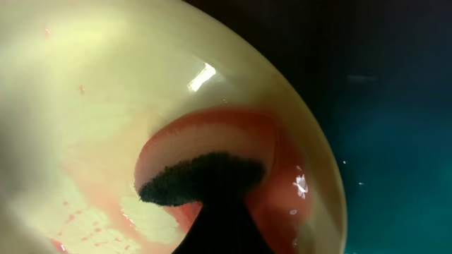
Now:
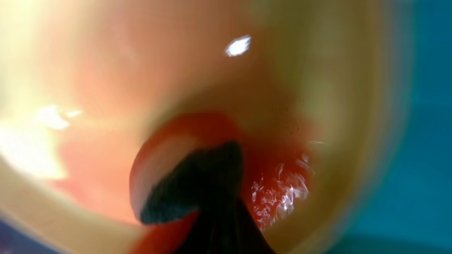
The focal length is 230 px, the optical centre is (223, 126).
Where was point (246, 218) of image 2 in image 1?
on the gripper
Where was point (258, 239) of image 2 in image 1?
on the gripper
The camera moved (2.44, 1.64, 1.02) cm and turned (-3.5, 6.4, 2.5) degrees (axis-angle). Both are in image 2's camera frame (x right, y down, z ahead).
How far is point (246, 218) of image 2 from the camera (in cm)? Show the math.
Same point in image 1: it moves with the camera, so can't triangulate
Depth ≈ 7.3 cm
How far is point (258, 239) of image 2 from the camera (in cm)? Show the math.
Same point in image 1: it moves with the camera, so can't triangulate
Depth ≈ 6.1 cm
